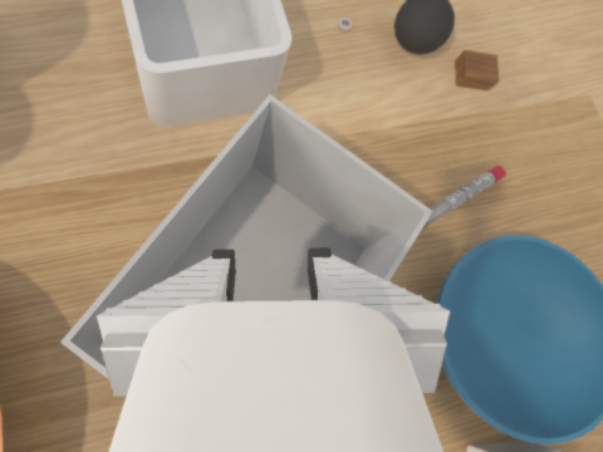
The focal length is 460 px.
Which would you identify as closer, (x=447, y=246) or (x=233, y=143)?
(x=233, y=143)

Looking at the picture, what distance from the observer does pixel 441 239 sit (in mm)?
324

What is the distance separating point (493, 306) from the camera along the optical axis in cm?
31.5

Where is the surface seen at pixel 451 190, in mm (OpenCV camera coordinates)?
(107, -26, 336)

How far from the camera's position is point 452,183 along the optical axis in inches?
13.29

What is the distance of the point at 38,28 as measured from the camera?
0.30 metres

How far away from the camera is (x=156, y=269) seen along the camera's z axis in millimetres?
240

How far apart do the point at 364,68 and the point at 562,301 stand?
0.21 m

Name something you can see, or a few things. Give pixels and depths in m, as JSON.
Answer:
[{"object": "pencil", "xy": [465, 193], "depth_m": 0.327}, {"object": "bowl", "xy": [532, 339], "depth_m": 0.314}, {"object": "bin", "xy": [269, 220], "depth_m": 0.298}, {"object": "ball", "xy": [423, 25], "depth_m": 0.328}, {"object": "nut", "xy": [346, 23], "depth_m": 0.356}, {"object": "block", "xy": [476, 70], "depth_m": 0.354}]

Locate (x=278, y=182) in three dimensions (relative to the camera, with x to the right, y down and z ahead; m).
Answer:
(-0.016, -0.029, 0.302)

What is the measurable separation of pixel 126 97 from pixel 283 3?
0.469 feet

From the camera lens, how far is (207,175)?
20.8 cm

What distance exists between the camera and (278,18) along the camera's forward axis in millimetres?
270

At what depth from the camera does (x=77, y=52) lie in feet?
1.00

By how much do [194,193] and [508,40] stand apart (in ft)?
1.03

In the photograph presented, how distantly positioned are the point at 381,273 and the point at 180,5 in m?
0.25
